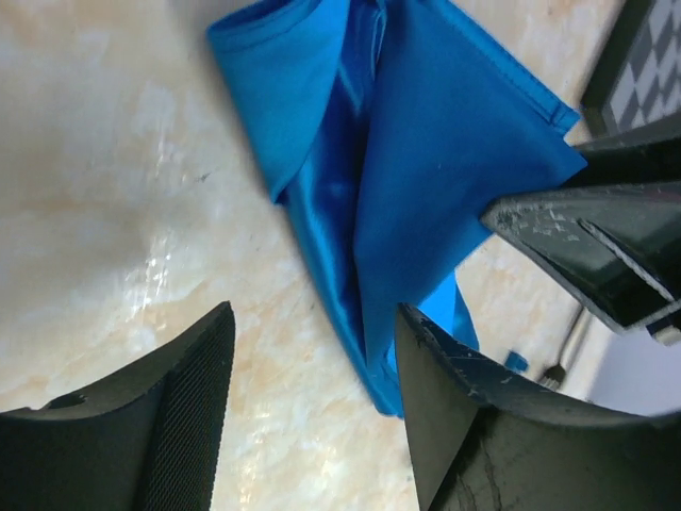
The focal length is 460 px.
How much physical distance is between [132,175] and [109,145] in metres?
0.01

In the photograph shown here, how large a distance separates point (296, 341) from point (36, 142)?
0.14m

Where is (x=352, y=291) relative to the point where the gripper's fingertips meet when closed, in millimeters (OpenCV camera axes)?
(14, -2, 74)

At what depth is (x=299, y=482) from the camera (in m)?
0.27

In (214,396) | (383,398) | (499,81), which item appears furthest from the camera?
(383,398)

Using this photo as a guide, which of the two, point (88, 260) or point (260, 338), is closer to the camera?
point (88, 260)

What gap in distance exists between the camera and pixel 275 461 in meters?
0.25

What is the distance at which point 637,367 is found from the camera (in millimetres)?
797

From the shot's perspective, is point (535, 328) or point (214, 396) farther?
point (535, 328)

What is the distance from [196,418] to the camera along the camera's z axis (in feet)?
0.32

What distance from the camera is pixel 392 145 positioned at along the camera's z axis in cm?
18.3

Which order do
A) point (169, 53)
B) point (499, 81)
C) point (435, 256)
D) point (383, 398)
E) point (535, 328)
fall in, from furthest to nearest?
1. point (535, 328)
2. point (383, 398)
3. point (435, 256)
4. point (499, 81)
5. point (169, 53)

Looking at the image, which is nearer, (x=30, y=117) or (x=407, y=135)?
(x=30, y=117)

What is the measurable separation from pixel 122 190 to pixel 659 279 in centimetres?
20.2

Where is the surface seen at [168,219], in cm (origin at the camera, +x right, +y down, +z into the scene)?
(-6.1, -1.3, 15.9)

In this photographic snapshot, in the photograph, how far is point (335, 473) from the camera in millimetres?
296

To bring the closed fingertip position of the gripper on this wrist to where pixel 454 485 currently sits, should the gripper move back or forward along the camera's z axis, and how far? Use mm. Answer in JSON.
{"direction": "back", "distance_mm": 63}

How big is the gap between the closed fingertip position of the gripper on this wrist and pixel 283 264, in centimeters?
6.1

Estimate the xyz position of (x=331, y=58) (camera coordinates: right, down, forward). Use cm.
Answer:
(-0.3, -6.5, 15.1)

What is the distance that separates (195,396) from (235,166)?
98mm

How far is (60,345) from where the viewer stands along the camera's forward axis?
0.477 feet

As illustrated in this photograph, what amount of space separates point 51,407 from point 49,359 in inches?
3.52

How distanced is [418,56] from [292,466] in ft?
0.72

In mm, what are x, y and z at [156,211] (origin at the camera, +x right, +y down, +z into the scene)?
(-64, -15, 155)

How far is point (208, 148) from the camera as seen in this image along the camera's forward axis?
0.16 metres

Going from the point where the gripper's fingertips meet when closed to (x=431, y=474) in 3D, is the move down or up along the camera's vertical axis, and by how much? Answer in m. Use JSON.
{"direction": "down", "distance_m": 0.029}

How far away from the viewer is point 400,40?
0.17 m
